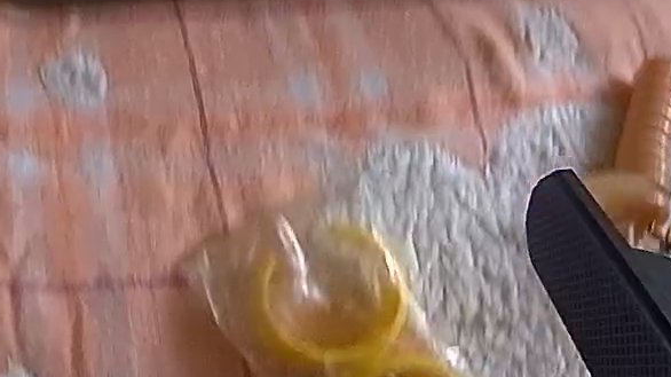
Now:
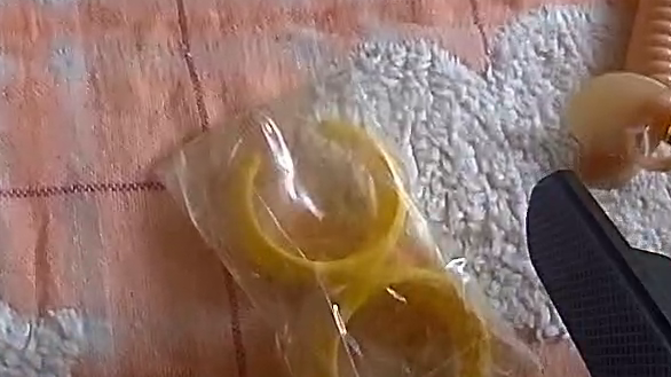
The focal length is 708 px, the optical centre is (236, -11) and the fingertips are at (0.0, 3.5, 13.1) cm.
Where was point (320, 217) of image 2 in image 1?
[329, 311]
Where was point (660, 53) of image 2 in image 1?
[648, 149]
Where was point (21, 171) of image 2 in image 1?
[55, 268]
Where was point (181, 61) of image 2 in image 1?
[203, 164]
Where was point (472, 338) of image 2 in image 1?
out of view
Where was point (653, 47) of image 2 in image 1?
[642, 143]
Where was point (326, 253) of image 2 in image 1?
[334, 343]
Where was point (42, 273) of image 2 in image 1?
[77, 361]
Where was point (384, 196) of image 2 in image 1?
[387, 293]
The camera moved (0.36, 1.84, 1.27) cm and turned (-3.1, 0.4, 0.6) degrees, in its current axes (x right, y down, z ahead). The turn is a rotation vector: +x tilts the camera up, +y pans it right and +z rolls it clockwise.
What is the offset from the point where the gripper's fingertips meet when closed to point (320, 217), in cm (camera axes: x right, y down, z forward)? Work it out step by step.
Match in image 1: (329, 311)
Lens distortion: too large to triangulate
Estimated depth ~ 14.4 cm
Right of the camera ~ 1.8 cm
Down from the camera ~ 4.8 cm
From the fingertips = (right, down, depth) - fingertips = (1.8, 4.8, 14.4) - (0.0, 3.5, 13.1) = (1.8, 1.3, 1.3) cm
Between the fingers? maybe
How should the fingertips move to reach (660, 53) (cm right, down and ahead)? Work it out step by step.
Match in image 1: (648, 149)
Lens distortion: too large to triangulate
Estimated depth ~ 16.4 cm
Right of the camera ~ 11.3 cm
Down from the camera ~ 1.7 cm
From the fingertips = (right, down, depth) - fingertips = (11.3, 1.7, 16.4) - (0.0, 3.5, 13.1) = (11.3, -1.8, 3.3) cm
Between the fingers? no
